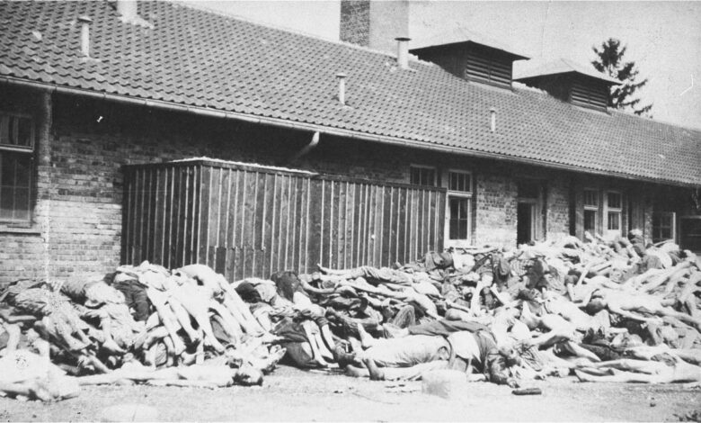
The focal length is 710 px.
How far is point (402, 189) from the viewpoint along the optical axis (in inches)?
503

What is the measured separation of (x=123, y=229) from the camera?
1108cm

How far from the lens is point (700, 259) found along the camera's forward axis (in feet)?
55.4

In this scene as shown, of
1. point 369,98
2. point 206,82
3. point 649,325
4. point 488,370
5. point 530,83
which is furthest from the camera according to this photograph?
point 530,83

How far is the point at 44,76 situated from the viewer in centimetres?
1021

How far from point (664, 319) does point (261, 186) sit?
6468 mm

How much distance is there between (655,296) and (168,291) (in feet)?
26.6

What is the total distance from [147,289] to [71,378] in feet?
6.91

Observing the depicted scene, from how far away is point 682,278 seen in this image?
506 inches

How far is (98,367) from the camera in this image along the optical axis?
24.0 feet

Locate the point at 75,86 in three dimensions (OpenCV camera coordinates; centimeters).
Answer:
(-403, -182, 1035)

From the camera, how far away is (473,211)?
16.5 metres

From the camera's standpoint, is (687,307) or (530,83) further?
(530,83)

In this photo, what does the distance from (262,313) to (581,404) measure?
13.3ft

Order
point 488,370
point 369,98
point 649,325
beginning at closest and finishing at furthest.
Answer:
point 488,370
point 649,325
point 369,98

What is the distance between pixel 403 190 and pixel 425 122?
11.6ft

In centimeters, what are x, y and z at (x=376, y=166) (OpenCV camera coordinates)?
(52, -91, 1440)

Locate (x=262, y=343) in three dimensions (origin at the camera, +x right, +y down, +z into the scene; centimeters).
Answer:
(-104, 156, 836)

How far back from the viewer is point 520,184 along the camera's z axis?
58.4ft

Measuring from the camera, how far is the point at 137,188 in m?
10.8

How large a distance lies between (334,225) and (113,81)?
4.17m

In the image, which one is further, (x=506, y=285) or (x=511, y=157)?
(x=511, y=157)

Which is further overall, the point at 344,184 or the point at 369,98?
the point at 369,98
